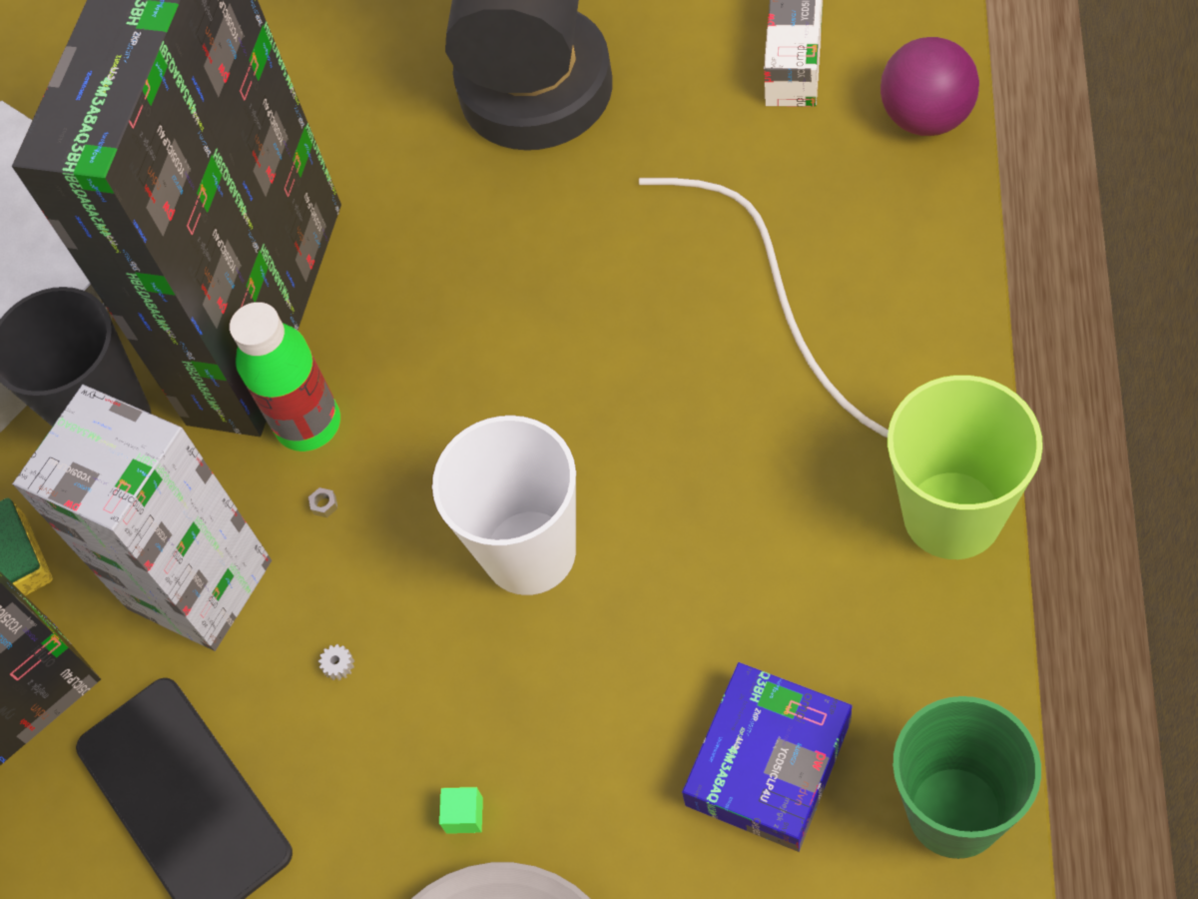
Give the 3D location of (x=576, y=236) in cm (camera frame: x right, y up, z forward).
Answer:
(-1.6, 14.8, 120.8)

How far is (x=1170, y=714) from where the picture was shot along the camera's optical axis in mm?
1775

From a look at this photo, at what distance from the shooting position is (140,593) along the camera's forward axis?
41.23 inches

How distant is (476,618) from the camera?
3.553 ft

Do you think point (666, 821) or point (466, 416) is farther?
point (466, 416)

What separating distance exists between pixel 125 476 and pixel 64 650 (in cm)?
15.5

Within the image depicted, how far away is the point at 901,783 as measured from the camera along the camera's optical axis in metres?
0.916

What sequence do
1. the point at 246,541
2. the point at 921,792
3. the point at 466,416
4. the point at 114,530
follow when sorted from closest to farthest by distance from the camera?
1. the point at 114,530
2. the point at 921,792
3. the point at 246,541
4. the point at 466,416

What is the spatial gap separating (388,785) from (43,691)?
218 millimetres

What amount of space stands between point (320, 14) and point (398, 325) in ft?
0.964

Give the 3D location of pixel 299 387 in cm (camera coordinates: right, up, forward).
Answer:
(-18.8, 3.9, 108.9)

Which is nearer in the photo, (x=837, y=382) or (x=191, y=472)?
(x=191, y=472)

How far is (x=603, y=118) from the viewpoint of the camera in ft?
4.113

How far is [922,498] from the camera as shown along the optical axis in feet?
3.224

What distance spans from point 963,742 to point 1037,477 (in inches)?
42.01

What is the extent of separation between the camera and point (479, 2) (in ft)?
3.723

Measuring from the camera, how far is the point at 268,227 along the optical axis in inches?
44.15
